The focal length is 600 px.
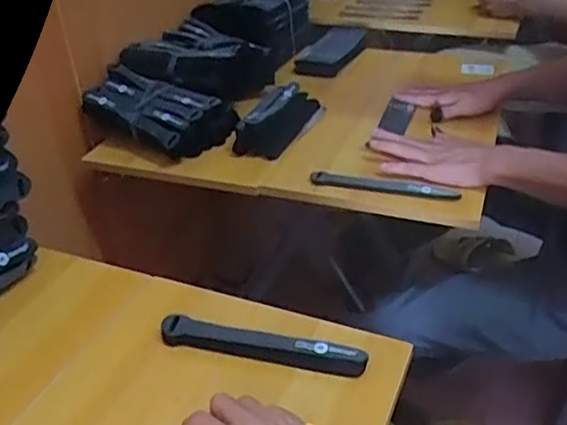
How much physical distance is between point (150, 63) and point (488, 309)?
633 mm

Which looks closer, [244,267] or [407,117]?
[407,117]

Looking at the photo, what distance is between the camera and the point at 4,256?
2.120 ft

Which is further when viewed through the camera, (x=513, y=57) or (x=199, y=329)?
(x=513, y=57)

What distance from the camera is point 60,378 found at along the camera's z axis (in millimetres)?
620

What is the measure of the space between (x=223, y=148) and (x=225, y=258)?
19.74 inches

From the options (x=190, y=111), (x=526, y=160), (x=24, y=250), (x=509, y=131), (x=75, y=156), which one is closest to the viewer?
(x=24, y=250)

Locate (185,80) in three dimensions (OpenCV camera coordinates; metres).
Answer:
(-0.157, -0.212, 0.967)

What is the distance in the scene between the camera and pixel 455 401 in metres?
1.20

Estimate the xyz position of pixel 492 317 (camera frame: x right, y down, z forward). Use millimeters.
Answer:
(279, 141, 807)

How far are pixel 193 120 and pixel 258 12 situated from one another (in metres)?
0.36

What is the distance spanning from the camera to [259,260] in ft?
4.50

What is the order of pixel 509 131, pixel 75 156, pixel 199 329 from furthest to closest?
pixel 509 131
pixel 75 156
pixel 199 329

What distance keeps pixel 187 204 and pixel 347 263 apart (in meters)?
0.40

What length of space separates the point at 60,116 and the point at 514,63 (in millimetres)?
921

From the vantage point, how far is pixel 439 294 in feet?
2.66

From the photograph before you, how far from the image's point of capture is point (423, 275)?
1.44 metres

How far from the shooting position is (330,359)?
55.1 cm

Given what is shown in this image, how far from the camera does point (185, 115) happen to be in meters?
0.88

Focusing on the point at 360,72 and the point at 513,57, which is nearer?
the point at 360,72

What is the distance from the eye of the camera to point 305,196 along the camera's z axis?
0.83 m

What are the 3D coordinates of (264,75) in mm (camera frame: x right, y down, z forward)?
(-34, -247, 1087)

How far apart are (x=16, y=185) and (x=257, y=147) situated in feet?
1.29
